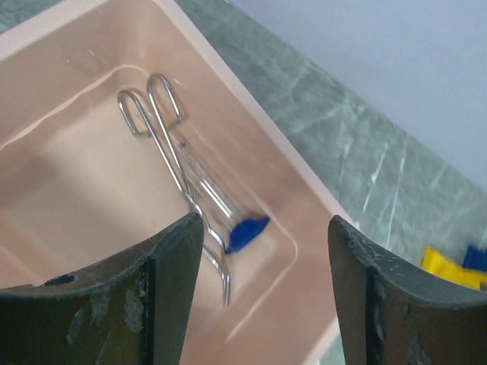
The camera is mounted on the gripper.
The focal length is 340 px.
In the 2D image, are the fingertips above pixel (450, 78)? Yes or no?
No.
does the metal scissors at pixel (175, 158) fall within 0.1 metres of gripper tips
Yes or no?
No.
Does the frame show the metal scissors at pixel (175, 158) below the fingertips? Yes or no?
No.
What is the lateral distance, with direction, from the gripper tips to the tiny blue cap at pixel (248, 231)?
Left by 2.6 centimetres.
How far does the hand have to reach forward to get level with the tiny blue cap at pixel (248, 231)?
9.2 centimetres.
